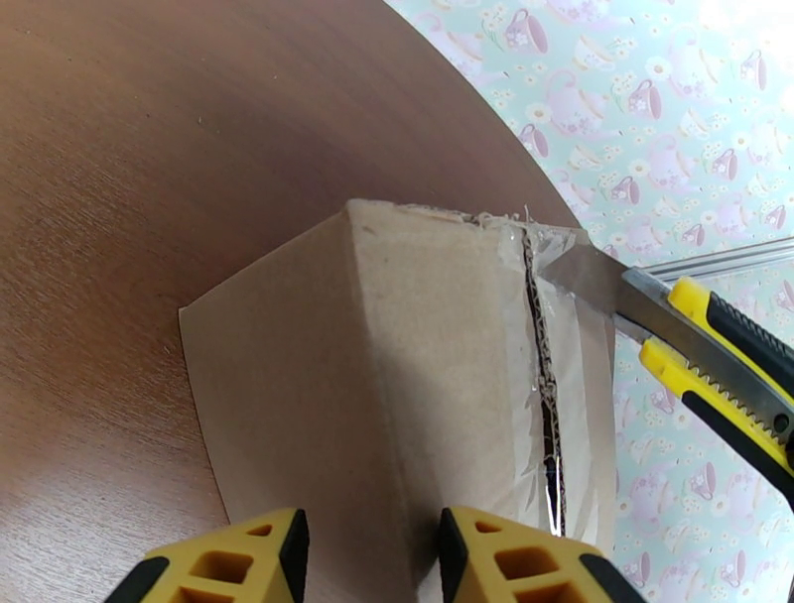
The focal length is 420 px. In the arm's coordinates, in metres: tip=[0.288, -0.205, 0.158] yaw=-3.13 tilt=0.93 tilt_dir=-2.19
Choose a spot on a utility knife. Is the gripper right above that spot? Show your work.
Utility knife: at (715, 347)
Where the gripper would land: (387, 517)
Error right in the picture ~ 0.055 m
Error up in the picture ~ 0.036 m
Picture right, in the arm's axes = (cos(yaw), sin(yaw)) = (cos(-3.13), sin(-3.13)) = (-1.000, -0.012)
Picture up, in the arm's axes = (-sin(yaw), cos(yaw)) = (0.012, -1.000)
Move = error right * picture right + error up * picture up = 0.055 * (-1.000, -0.012) + 0.036 * (0.012, -1.000) = (-0.055, -0.037) m
Goal = tip + move = (0.288, -0.205) + (-0.055, -0.037) = (0.233, -0.242) m
Length of the move = sqrt((-0.055)**2 + (-0.037)**2) = 0.066 m
Lined up (within 0.02 m)? 0.066 >= 0.02, so no
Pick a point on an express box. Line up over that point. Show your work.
Express box: at (398, 378)
Where the gripper would land: (387, 517)
Error right in the picture ~ -0.007 m (as if seen from straight overhead; perspective puts the point's pixel right of the landing spot)
Error up in the picture ~ 0.033 m
Picture right, in the arm's axes = (cos(yaw), sin(yaw)) = (cos(-3.13), sin(-3.13)) = (-1.000, -0.012)
Picture up, in the arm's axes = (-sin(yaw), cos(yaw)) = (0.012, -1.000)
Move = error right * picture right + error up * picture up = -0.007 * (-1.000, -0.012) + 0.033 * (0.012, -1.000) = (0.007, -0.033) m
Goal = tip + move = (0.288, -0.205) + (0.007, -0.033) = (0.295, -0.238) m
Length of the move = sqrt(0.007**2 + (-0.033)**2) = 0.034 m
Lined up before the move (within 0.02 m)? 0.034 >= 0.02, so no
